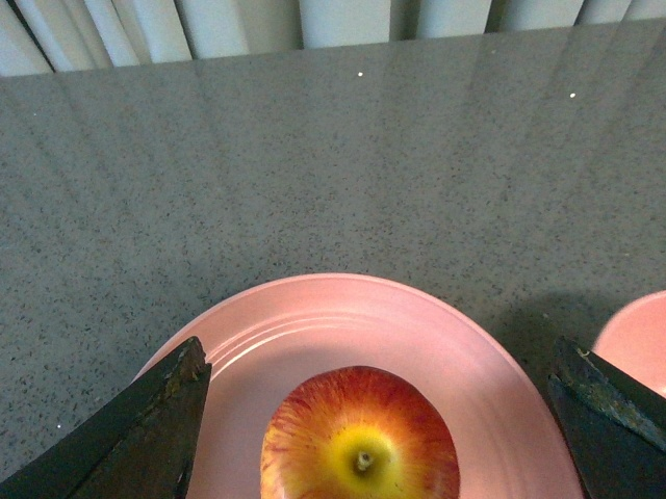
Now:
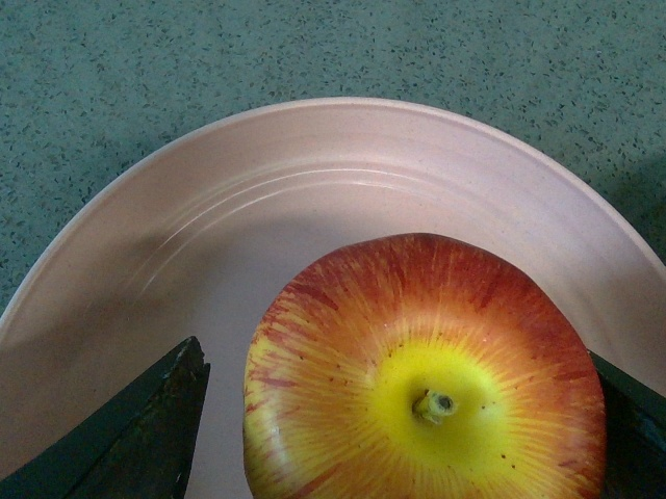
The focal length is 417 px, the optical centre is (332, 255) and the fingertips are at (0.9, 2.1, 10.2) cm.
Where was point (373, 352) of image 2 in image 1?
[329, 432]
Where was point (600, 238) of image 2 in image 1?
[490, 360]
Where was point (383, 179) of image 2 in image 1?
[351, 324]
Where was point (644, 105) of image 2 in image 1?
[529, 260]
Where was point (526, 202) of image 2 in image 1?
[444, 336]
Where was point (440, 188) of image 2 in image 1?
[388, 329]
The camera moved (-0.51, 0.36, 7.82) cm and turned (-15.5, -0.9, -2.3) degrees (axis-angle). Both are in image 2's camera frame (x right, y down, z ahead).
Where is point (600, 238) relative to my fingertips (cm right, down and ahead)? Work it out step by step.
Match in image 1: (490, 360)
Lens distortion: small
With the camera's turn undone = (490, 360) rotated by (15.5, 0.9, 2.3) degrees = (490, 252)
Parallax in x = 490 − 600 = -110 px
Pixels from centre = 490 − 332 = 158 px
Depth = (focal length × move right − pixels from centre × move ahead) / parallax = (417 × (-0.51) − 158 × 7.82) / (-110) = (-212.67 − 1235.56) / (-110) = -1448.23 / (-110) = 13.2 cm
Right of the camera = (x − centre x) × depth / focal length = (600 − 332) × 13.2 / 417 = 8.5 cm
Down from the camera = (y − centre y) × depth / focal length = (238 − 255) × 13.2 / 417 = -0.5 cm
Offset = (right, down, depth) − fingertips = (8.5, -0.5, 13.2) − (0.9, 2.1, 10.2) = (7.6, -2.6, 3.0) cm
Would the fingertips close on that exact spot? no
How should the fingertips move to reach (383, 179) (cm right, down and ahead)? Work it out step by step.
Match in image 1: (351, 324)
Lens distortion: small
With the camera's turn undone = (351, 324) rotated by (15.5, 0.9, 2.3) degrees = (357, 211)
Parallax in y = 211 − 179 = 32 px
Pixels from centre = 211 − 255 = -44 px
Depth = (focal length × move down − pixels from centre × move ahead) / parallax = (417 × 0.36 − (-44) × 7.82) / 32 = (150.12 − (-344.08)) / 32 = 494.2 / 32 = 15.4 cm
Right of the camera = (x − centre x) × depth / focal length = (383 − 332) × 15.4 / 417 = 1.9 cm
Down from the camera = (y − centre y) × depth / focal length = (179 − 255) × 15.4 / 417 = -2.8 cm
Offset = (right, down, depth) − fingertips = (1.9, -2.8, 15.4) − (0.9, 2.1, 10.2) = (1.0, -4.9, 5.2) cm
Would the fingertips close on that exact spot? no
